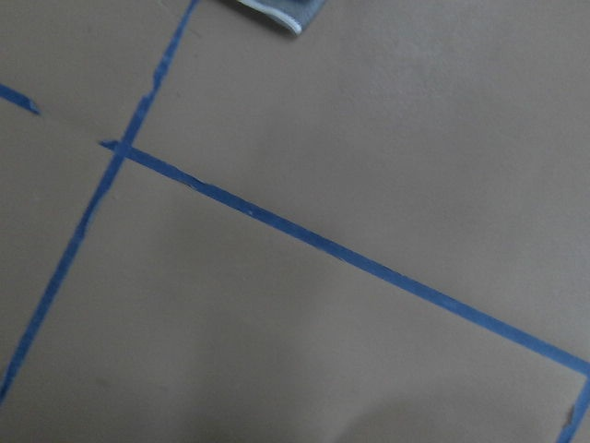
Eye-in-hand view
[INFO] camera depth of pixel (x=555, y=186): 32.3 cm
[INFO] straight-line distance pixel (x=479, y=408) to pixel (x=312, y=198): 20.2 cm
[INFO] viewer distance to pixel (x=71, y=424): 33.3 cm
